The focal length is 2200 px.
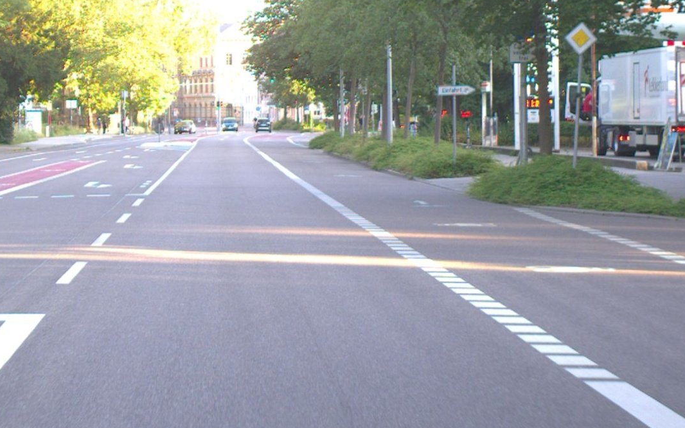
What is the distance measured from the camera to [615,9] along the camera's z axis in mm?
38601

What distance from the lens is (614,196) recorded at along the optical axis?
1430 inches

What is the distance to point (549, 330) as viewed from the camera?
52.8ft

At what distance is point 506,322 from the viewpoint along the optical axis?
16.6m

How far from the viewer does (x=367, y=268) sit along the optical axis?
72.2ft

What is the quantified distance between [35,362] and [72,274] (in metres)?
7.38

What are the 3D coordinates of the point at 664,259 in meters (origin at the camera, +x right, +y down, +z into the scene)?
(3.51, 0.50, 24.24)

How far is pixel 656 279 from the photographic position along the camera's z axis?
21.2m

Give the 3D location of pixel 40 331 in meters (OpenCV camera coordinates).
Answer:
(-2.12, 0.82, 15.45)

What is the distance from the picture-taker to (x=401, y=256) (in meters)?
24.2

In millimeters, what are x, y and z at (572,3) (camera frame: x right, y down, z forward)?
(4097, -3722, 39364)

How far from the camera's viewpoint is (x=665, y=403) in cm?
1203

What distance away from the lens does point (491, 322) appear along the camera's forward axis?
54.4 ft
